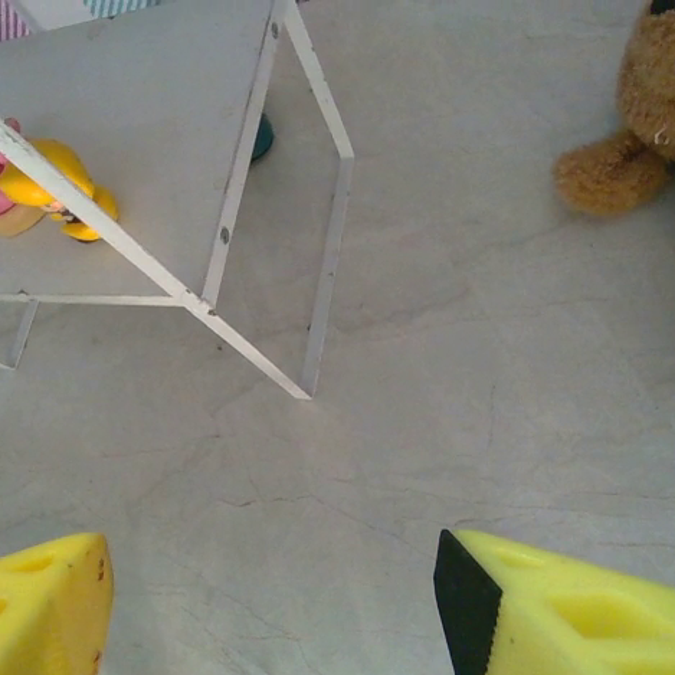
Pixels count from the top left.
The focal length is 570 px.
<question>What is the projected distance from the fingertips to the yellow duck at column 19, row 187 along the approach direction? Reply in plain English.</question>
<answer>18.7 cm.</answer>
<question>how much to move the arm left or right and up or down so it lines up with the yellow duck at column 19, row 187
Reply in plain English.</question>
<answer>Translate 11.1 cm to the left and 2.6 cm up.</answer>
